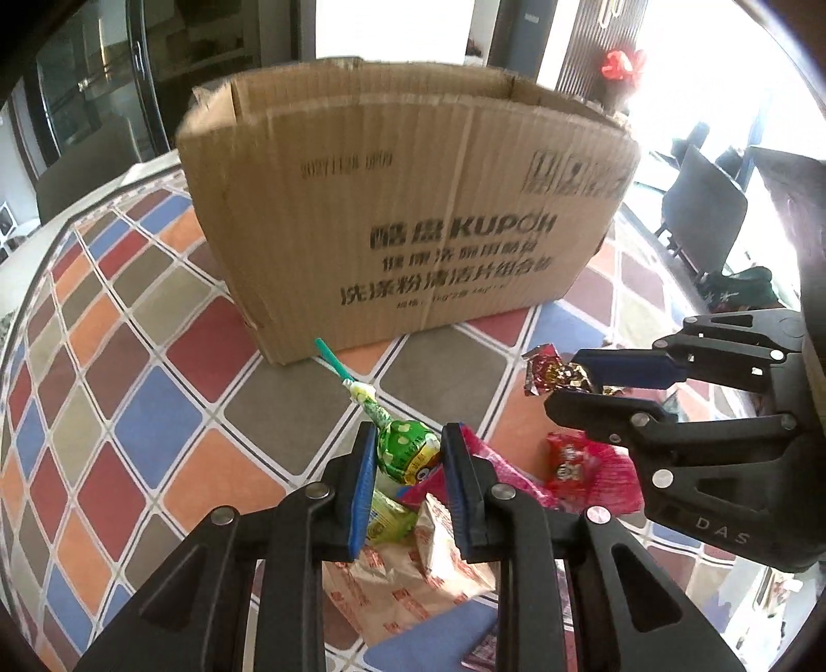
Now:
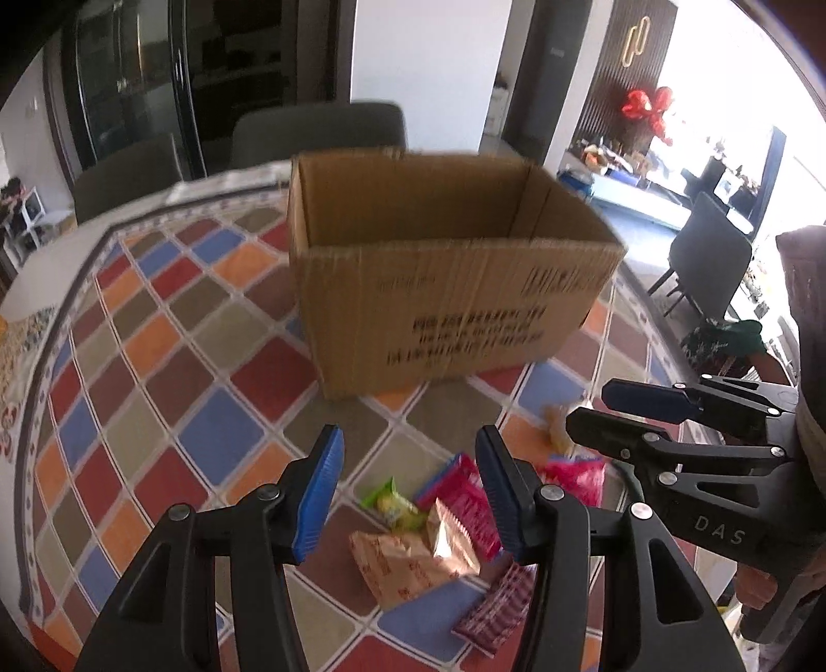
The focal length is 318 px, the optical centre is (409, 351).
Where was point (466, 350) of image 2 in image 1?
[452, 281]
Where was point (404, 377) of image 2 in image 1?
[372, 327]
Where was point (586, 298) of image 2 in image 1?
[605, 209]
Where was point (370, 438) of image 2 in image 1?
[333, 414]
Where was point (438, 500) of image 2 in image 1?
[429, 496]
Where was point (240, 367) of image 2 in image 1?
[176, 338]
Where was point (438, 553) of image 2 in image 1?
[433, 573]
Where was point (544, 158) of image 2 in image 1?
hidden
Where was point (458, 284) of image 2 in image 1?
[430, 166]
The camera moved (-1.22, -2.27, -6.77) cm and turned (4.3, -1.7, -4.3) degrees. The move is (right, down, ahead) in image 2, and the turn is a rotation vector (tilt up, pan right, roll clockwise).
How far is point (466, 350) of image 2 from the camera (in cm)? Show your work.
Same point in image 1: (452, 281)
Lens distortion: small
Corrected for the turn = (452, 281) rotated by (-4.3, 1.7, 4.3) degrees = (465, 309)
Shift in y = 309 - 350 = -41 px
Pixels from centre = 309 - 351 = -42 px
Depth = (focal length * move down - pixels from centre * move ahead) / shift = (318 * (-2.27) - (-42) * (-6.77)) / (-41) = (-721.86 - 284.34) / (-41) = -1006.2 / (-41) = 24.5 cm
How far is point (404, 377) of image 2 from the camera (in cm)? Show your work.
Same point in image 1: (372, 327)
Lens distortion: small
Corrected for the turn = (372, 327) rotated by (-4.3, 1.7, 4.3) degrees = (383, 349)
Shift in y = 349 - 377 = -28 px
Pixels from centre = 349 - 351 = -2 px
Depth = (focal length * move down - pixels from centre * move ahead) / shift = (318 * (-2.27) - (-2) * (-6.77)) / (-28) = (-721.86 - 13.54) / (-28) = -735.4 / (-28) = 26.3 cm
